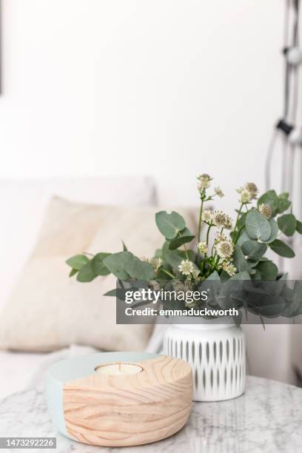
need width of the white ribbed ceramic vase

6.1 cm

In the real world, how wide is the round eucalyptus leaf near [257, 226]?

3.1 cm

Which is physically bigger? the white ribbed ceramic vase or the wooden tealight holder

the wooden tealight holder

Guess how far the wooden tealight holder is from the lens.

70.9 cm

